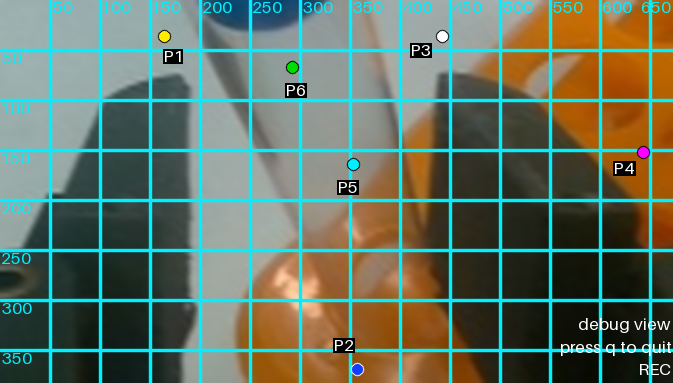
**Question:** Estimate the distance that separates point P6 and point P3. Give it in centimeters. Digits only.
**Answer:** 15.4

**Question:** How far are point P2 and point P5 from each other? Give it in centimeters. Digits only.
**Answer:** 3.9

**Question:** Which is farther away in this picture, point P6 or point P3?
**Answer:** point P3

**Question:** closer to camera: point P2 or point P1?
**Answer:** point P2

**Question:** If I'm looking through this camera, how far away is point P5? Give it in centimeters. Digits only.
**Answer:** 7.8

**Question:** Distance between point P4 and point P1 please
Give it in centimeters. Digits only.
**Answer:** 14.5

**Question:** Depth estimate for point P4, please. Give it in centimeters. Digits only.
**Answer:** 12.4

